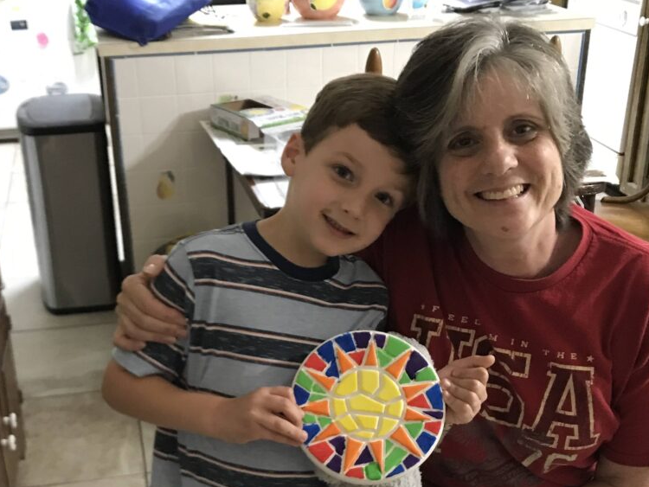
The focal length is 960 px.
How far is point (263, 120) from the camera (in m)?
2.637
